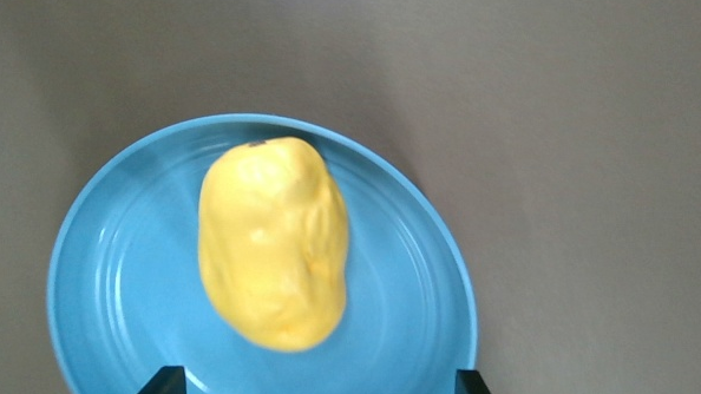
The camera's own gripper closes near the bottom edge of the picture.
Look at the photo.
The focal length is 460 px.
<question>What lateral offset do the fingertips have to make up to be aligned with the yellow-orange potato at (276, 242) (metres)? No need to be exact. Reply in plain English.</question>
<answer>Relative to the jaws, the side-to-side position of the yellow-orange potato at (276, 242) is 0.02m left.</answer>
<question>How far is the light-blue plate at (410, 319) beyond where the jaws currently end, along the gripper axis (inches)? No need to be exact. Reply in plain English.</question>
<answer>The axial distance from the jaws to the light-blue plate at (410, 319) is 2in.</answer>
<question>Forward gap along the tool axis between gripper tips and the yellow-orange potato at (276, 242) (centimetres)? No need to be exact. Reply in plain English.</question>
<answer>Along the tool axis, the yellow-orange potato at (276, 242) sits beyond the tool tip by 1cm.</answer>
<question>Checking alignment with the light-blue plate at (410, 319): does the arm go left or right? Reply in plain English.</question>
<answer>To line up with the light-blue plate at (410, 319), the gripper must shift right.</answer>
